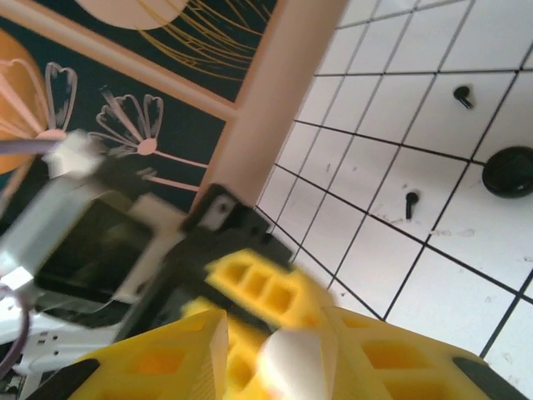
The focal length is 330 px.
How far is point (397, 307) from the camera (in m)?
0.37
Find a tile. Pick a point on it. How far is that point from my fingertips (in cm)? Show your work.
Where the fingertips would meet: pixel (273, 324), depth ≈ 9.3 cm
Tile: pixel (446, 303), depth ≈ 32.2 cm
Ahead = object depth - fingertip depth = 32.2 - 9.3 = 22.9 cm
Right of the fingertips ≈ 17.6 cm
Down from the fingertips ≈ 6.5 cm
Straight-line distance = √(ahead² + right² + down²) = √(22.9² + 17.6² + 6.5²) = 29.6 cm
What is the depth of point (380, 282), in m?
0.40
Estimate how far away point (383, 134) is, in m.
0.47
